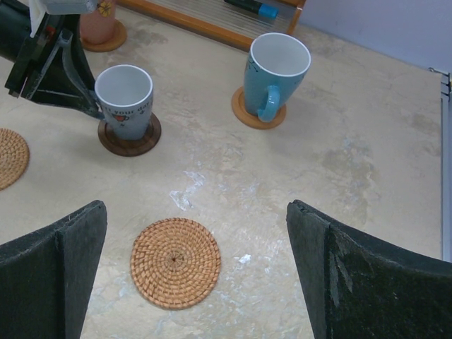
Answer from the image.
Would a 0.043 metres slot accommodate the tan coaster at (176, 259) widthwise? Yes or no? No
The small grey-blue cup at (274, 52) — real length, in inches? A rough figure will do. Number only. 5
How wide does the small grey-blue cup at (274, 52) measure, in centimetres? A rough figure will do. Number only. 7
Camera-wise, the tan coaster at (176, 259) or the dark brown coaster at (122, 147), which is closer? tan coaster
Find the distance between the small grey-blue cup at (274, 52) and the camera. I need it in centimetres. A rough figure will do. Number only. 43
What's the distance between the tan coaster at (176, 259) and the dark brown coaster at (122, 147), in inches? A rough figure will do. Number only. 7
